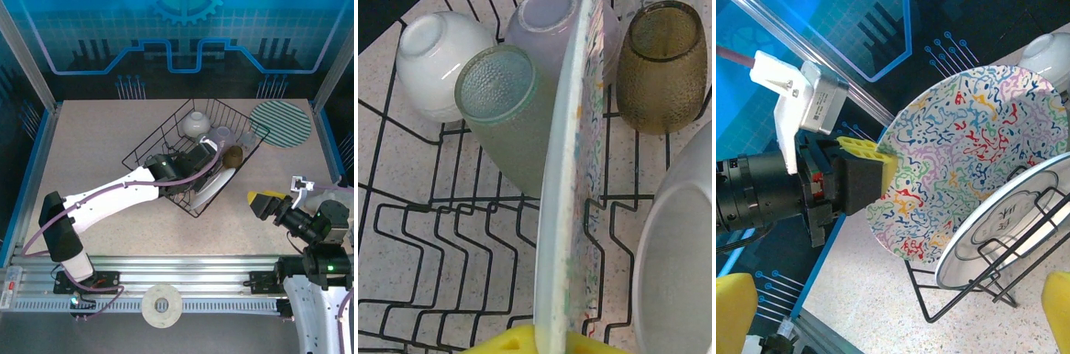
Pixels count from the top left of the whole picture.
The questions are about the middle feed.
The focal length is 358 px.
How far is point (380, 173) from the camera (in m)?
0.422
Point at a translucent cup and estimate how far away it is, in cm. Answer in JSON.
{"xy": [505, 100], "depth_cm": 22.1}
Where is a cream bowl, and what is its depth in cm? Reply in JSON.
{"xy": [440, 49], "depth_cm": 32.7}
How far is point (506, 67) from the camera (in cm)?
22.5
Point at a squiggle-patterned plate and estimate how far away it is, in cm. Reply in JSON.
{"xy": [569, 182], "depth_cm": 6.7}
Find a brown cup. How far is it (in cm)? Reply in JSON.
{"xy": [662, 64], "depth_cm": 23.8}
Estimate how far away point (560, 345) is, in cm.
6.5
